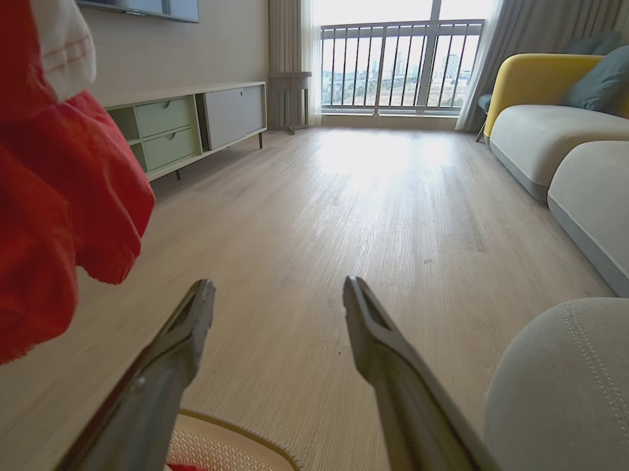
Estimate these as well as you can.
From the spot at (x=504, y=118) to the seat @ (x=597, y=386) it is 232.8 centimetres.
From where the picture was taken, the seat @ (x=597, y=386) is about 33.8 centimetres away.
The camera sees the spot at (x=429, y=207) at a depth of 159.2 centimetres.
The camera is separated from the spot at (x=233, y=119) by 212.0 centimetres.
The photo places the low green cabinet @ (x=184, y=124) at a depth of 166.7 centimetres.
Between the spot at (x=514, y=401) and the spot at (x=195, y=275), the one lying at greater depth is the spot at (x=195, y=275).
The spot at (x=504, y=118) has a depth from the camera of 225.4 centimetres.
